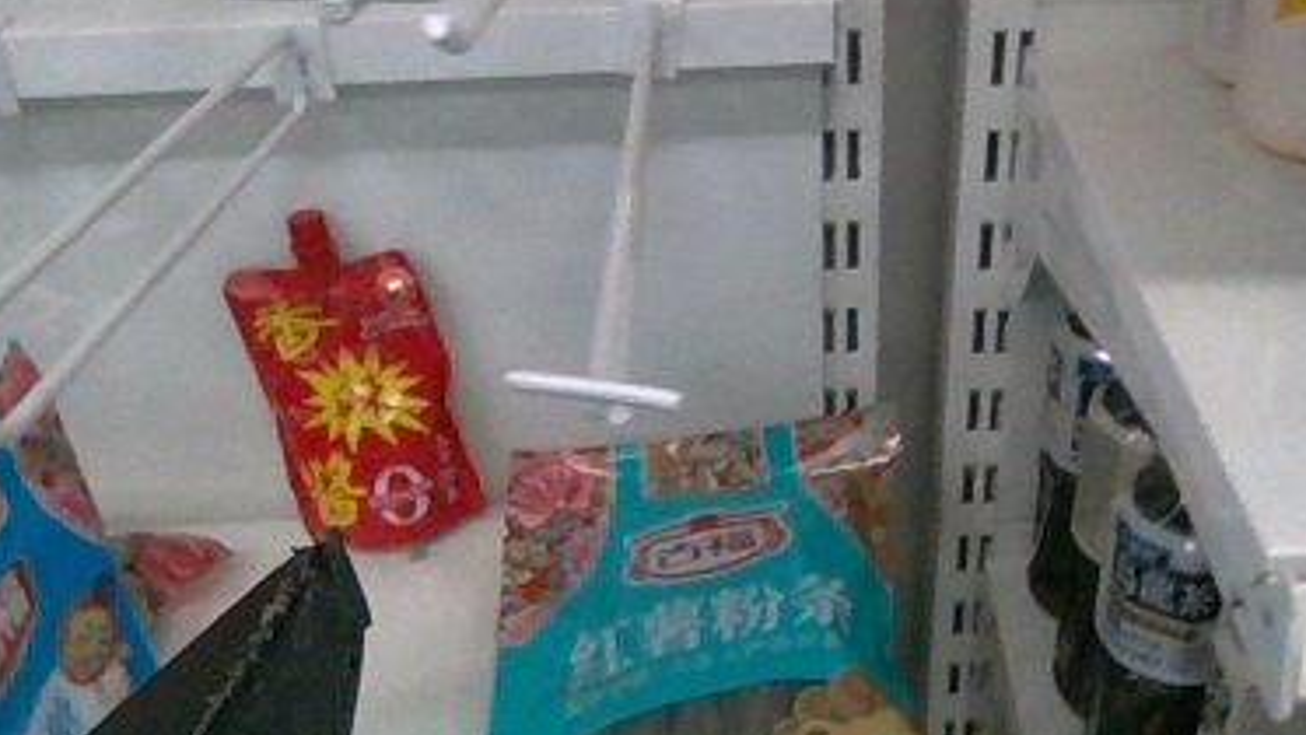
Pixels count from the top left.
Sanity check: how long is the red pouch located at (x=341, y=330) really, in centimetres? 17.1cm.
